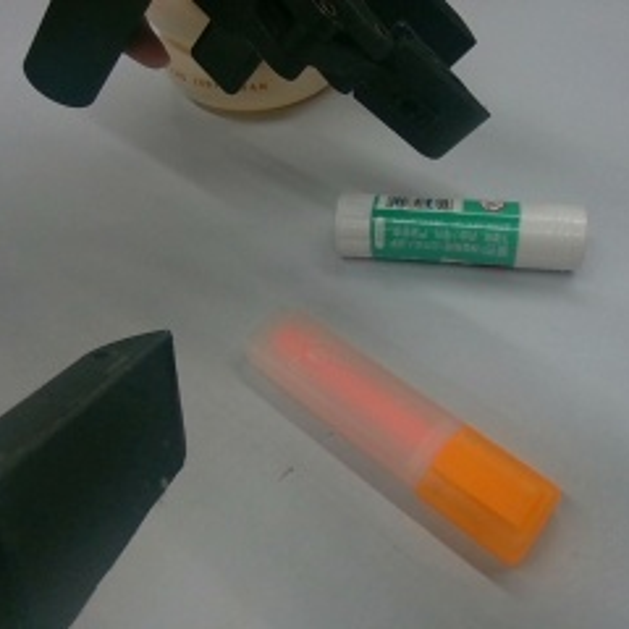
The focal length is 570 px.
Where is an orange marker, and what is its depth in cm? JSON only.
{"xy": [407, 436], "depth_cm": 17.2}
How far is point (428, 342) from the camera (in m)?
0.211
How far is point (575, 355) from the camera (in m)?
0.206
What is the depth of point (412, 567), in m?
0.166
